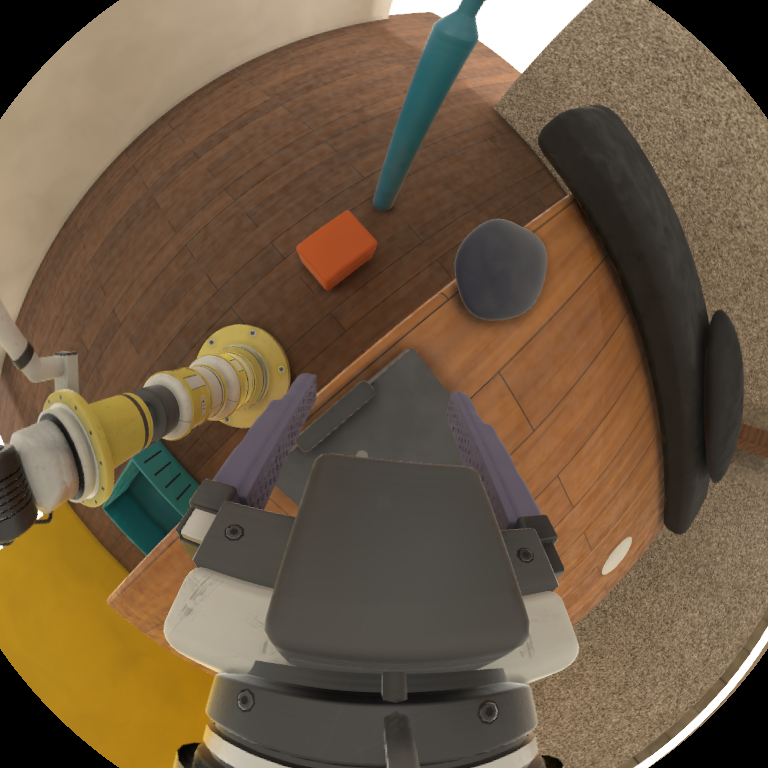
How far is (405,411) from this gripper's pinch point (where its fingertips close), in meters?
0.200

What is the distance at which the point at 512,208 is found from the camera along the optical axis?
1139 mm

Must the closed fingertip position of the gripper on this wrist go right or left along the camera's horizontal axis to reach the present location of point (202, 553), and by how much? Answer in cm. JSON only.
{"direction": "left", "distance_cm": 3.7}

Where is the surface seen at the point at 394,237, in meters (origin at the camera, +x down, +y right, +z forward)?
(-0.619, 0.044, 1.079)

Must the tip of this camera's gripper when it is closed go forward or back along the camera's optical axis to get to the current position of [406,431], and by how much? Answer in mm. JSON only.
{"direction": "forward", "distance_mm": 200}

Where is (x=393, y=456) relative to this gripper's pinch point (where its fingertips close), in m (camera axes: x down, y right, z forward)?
(0.091, 0.013, 0.203)

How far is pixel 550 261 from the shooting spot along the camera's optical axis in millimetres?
413

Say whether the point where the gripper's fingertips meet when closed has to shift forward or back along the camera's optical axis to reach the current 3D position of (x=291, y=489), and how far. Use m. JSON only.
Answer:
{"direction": "forward", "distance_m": 0.187}

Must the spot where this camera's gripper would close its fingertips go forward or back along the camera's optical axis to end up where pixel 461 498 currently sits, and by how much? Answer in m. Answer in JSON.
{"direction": "back", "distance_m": 0.127}

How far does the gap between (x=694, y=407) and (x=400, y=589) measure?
2.798 feet

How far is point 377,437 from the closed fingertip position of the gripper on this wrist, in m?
0.205

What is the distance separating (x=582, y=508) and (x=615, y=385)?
30.7cm

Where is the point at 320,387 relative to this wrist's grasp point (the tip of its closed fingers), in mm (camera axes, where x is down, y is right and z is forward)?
(7, -258, 955)

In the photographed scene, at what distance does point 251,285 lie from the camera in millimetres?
1014

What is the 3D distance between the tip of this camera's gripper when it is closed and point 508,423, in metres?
0.350

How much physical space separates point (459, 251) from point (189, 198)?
1325mm

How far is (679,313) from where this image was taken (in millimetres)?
330

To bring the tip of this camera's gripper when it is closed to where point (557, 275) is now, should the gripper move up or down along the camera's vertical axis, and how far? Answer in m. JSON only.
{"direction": "up", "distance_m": 0.205}

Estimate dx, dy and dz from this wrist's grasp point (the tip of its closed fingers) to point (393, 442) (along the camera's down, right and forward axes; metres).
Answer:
(0.071, 0.013, 0.200)

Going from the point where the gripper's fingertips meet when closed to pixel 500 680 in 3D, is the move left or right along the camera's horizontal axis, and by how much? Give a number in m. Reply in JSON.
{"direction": "right", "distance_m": 0.020}
